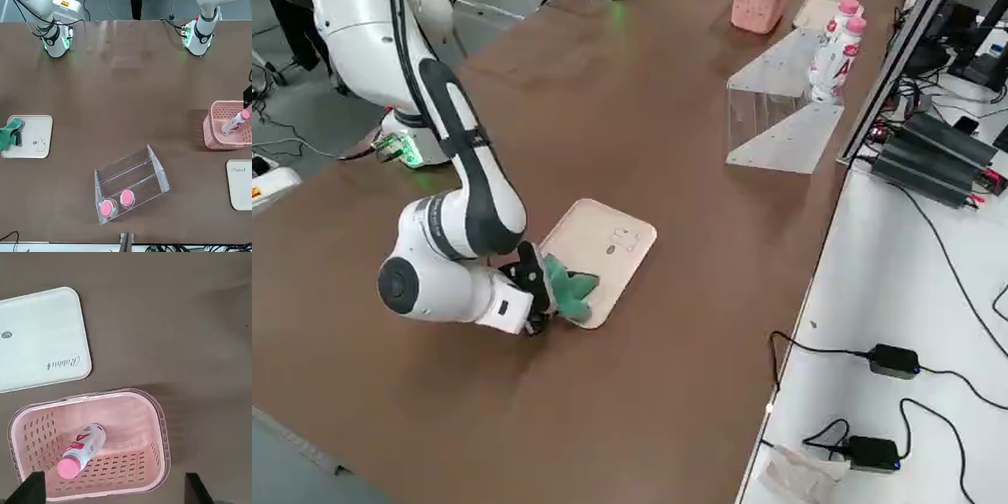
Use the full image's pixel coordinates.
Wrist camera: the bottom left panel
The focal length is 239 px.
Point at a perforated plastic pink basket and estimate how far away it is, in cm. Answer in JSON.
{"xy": [122, 467], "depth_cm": 54.3}
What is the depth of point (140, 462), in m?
0.543
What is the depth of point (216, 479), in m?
0.610
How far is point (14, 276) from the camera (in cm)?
57.3
